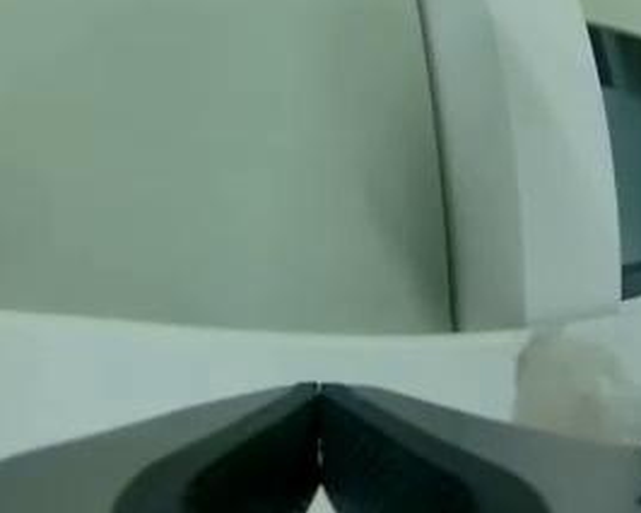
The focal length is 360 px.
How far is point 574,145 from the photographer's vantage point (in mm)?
388

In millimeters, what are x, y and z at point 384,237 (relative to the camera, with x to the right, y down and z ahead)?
(86, -25, 485)

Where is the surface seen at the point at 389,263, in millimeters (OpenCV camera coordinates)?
(93, 11, 492)

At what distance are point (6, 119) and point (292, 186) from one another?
378 mm

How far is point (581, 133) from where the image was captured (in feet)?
1.25

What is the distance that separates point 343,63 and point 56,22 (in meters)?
0.39

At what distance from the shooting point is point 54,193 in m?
0.38

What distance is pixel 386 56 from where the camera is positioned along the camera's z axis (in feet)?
1.48

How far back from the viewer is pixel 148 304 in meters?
0.43

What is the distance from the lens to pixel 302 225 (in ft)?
1.50

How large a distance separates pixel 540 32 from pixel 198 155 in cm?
48.0

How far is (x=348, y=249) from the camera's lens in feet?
1.56

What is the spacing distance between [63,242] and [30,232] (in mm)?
47

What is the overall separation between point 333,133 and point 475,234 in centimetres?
25.1

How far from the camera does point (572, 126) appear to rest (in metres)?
0.39

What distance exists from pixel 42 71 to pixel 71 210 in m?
0.18

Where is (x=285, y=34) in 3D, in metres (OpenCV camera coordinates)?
(-0.047, -0.287, 0.419)

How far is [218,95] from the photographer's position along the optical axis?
411 millimetres
